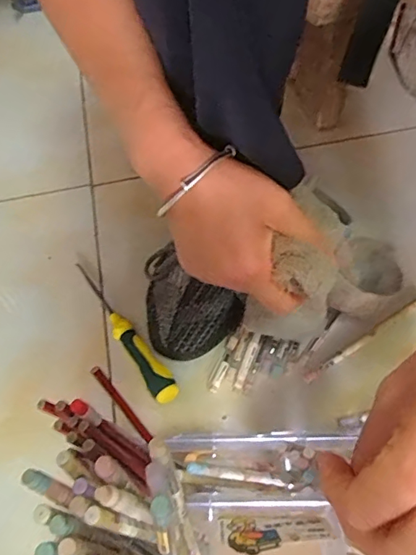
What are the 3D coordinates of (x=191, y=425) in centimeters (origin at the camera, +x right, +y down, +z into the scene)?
(-1.7, 14.7, 47.6)

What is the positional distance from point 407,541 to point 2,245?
547 mm

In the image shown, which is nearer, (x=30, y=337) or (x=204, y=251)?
(x=204, y=251)

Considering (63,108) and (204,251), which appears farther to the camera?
(63,108)

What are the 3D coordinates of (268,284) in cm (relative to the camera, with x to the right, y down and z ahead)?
(4.0, 0.5, 32.2)

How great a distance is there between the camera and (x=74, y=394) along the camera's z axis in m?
0.497

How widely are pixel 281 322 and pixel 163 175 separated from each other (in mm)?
194

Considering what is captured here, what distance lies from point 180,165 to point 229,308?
0.723ft

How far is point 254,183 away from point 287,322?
0.577ft

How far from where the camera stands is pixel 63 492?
227 millimetres

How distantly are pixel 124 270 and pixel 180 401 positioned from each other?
169 mm

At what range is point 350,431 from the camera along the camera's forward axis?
46.0 cm

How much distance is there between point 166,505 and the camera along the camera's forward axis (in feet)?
0.700

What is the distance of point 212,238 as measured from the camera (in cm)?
31.4

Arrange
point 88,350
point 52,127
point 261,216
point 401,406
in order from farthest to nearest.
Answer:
point 52,127, point 88,350, point 261,216, point 401,406

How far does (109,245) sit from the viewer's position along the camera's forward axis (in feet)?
1.950

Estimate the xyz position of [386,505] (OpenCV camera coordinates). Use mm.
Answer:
(70, 89, 186)

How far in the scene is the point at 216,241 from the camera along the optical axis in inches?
12.31

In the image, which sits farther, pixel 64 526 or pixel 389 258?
pixel 389 258

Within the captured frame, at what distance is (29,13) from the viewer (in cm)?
84.8

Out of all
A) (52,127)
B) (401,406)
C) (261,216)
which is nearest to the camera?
(401,406)

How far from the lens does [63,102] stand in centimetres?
77.2

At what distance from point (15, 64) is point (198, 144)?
64.2 centimetres
